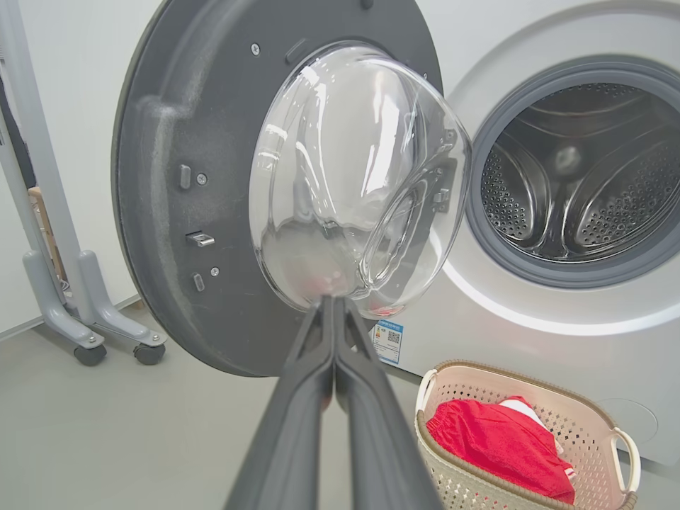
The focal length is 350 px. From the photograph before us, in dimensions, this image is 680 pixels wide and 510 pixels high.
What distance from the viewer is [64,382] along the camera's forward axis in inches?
26.77

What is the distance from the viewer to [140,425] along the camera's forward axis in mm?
599

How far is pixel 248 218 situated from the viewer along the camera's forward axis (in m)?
0.284

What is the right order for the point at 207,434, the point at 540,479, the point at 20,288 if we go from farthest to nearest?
the point at 20,288
the point at 207,434
the point at 540,479

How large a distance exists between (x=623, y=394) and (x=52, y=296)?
1.167 metres

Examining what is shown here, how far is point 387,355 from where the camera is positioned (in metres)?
0.746

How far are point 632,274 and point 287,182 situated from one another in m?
0.517

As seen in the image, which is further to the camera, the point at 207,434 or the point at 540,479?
the point at 207,434

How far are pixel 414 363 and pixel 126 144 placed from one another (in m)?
0.650

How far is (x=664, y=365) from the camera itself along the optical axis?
1.624ft

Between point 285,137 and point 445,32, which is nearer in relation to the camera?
point 285,137

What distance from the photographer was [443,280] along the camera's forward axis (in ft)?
2.045

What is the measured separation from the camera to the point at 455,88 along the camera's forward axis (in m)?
0.525

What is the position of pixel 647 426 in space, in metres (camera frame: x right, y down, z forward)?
(0.505, 0.282, 0.536)

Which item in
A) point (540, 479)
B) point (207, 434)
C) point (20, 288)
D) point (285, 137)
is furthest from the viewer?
point (20, 288)

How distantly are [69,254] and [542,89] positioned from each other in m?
0.948

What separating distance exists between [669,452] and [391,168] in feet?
2.234

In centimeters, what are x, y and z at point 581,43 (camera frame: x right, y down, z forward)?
(31.1, -27.4, 44.6)

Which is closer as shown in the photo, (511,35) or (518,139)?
(511,35)

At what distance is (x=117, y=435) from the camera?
577 mm

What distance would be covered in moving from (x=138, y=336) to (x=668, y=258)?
0.971 meters

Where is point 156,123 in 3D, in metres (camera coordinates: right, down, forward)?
(-0.115, -0.082, 0.219)

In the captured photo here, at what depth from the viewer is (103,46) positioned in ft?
2.316
